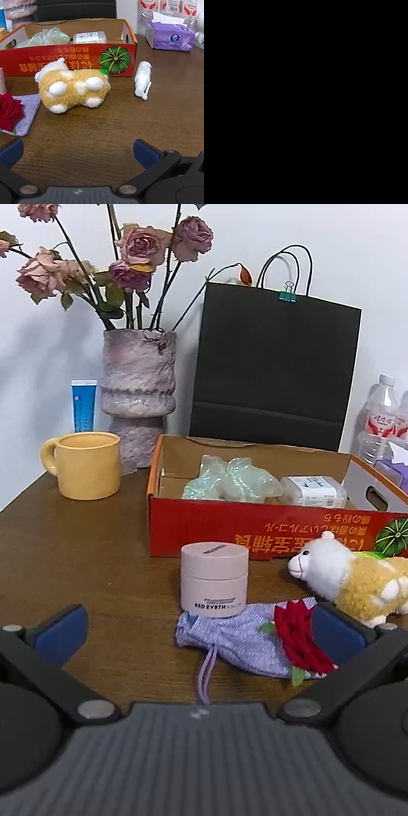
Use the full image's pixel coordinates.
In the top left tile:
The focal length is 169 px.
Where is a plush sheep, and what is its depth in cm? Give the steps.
Location: (72, 88)
Edge pixels: (38, 89), (108, 77)
Apparent span = sqrt((108 - 38)^2 + (89 - 77)^2) = 71 px
Physical span ≈ 10.3 cm
Distance = focal length * physical span / apparent span = 169 * 10.3 / 71 = 24.5 cm
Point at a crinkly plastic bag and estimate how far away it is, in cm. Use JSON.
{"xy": [49, 38], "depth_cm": 42.0}
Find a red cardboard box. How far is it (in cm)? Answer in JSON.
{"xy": [75, 58], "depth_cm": 31.8}
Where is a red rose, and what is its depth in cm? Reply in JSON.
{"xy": [3, 111], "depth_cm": 21.8}
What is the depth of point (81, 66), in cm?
32.9
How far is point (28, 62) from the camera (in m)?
0.338
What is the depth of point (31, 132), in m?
0.233
